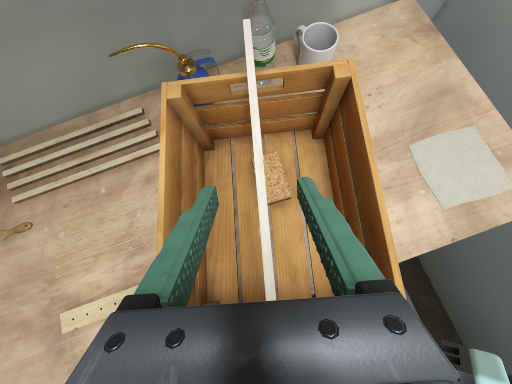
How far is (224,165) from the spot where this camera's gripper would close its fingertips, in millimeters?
362

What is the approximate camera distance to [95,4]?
39.2 centimetres

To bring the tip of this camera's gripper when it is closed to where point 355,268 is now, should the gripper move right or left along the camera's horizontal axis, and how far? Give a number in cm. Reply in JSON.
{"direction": "right", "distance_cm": 3.5}

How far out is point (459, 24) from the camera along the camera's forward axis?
652mm

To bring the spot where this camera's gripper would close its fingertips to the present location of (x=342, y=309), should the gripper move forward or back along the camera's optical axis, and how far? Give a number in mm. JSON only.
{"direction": "back", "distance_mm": 113}

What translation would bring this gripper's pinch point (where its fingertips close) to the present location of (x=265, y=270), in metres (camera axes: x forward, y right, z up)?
(0.084, 0.010, -0.091)

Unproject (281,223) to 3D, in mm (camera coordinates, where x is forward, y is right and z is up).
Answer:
(475, 56, -69)

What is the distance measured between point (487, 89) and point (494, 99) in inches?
1.41

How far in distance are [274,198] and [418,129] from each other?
15.00 inches

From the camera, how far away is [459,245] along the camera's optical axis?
93.8 centimetres

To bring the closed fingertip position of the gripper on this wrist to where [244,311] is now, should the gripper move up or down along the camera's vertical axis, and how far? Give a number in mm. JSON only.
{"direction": "down", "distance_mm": 32}

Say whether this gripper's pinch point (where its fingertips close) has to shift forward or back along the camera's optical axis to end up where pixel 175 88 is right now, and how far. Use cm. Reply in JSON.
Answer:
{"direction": "forward", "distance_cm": 17.2}

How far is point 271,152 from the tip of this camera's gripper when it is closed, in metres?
0.329

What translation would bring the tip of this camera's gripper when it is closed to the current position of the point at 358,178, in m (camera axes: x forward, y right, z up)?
(0.162, 0.155, 0.020)

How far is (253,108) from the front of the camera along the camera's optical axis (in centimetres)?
30.3

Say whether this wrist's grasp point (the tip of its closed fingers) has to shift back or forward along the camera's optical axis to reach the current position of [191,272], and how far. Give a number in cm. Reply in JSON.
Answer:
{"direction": "back", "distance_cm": 6.8}

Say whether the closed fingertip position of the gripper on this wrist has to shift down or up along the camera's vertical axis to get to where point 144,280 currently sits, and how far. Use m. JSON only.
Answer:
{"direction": "down", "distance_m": 0.035}

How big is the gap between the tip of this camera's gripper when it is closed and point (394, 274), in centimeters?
20.9

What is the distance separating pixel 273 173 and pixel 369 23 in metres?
0.510

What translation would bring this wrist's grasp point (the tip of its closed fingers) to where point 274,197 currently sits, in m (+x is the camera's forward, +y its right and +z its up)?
(0.292, 0.038, -0.012)
